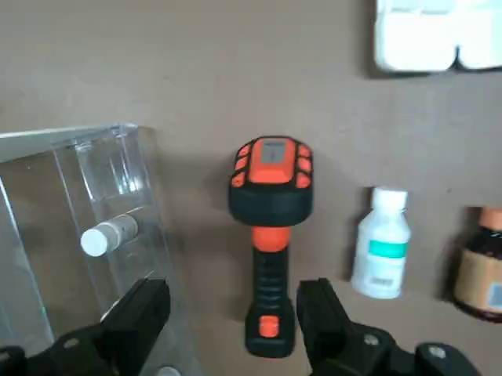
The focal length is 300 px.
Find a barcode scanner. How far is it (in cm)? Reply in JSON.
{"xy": [271, 236], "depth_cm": 24.0}
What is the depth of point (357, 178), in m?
0.302
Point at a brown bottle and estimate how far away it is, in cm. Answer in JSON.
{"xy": [480, 267], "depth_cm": 26.8}
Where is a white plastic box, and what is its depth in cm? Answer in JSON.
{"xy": [439, 35], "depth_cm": 25.7}
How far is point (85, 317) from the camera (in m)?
0.364
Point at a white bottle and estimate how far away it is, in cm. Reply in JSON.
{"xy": [382, 245], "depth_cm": 26.9}
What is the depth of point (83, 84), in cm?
31.9
